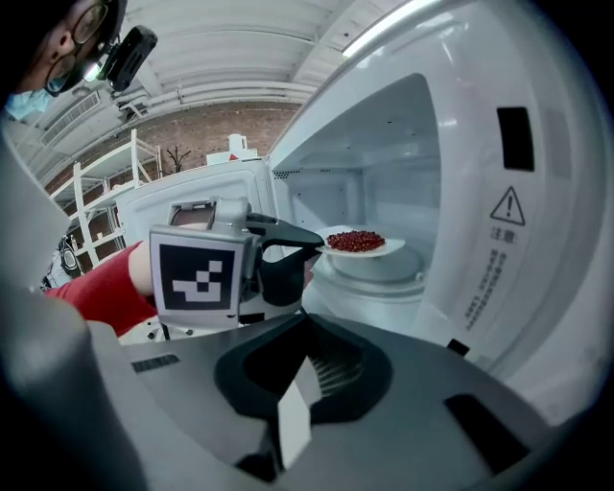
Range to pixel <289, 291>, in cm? Approx. 14.6 centimeters
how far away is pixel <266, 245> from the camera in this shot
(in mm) Approx. 150 millimeters
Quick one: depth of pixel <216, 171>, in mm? Approx. 221 millimeters
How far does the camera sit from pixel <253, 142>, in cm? Approx. 165.6 centimeters
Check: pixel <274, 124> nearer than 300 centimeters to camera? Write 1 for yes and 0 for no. 1
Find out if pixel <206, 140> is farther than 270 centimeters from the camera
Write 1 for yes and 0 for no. 0
